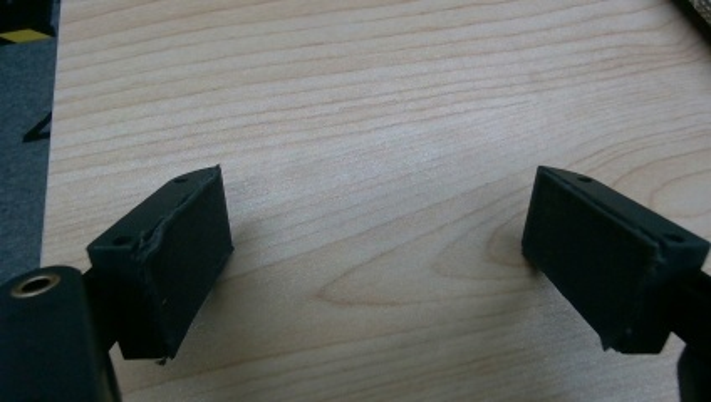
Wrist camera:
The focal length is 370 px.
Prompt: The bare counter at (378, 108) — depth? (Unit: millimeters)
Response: 122 mm.

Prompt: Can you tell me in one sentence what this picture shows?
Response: Two black gripper fingers are held open over a light wood-grain tabletop with nothing between them.

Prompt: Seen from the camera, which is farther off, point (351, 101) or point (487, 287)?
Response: Point (351, 101).

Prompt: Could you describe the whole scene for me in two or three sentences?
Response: A pale wood-grain surface fills most of the view, with a dark gripper finger reaching in from each lower side. The area between the fingers is empty. Along the left edge there is a strip of bluish-grey floor with some black and yellow items, and a dark-edged object just peeks in at the top right corner.

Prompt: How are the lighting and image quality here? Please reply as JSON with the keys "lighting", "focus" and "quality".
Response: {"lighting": "soft and fairly even, with a faint sheen on the surface", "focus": "mostly clear, slightly soft in places", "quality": "a bit grainy but easy to make out"}

